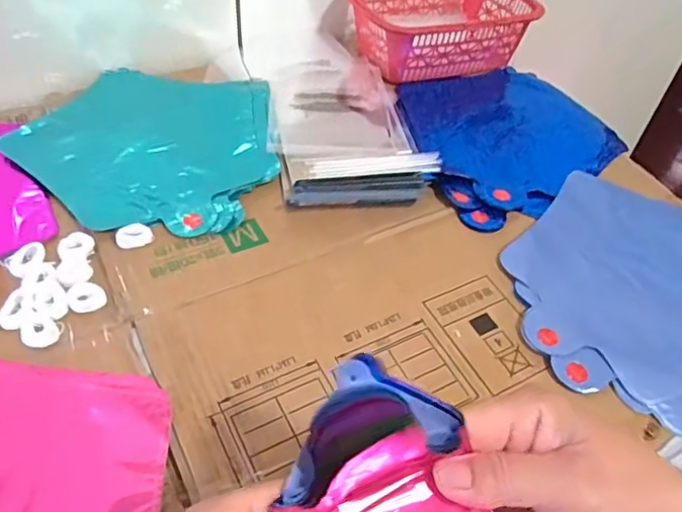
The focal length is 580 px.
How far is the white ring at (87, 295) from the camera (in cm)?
42.6
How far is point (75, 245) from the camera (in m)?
0.459
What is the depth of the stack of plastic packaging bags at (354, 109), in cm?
60.4
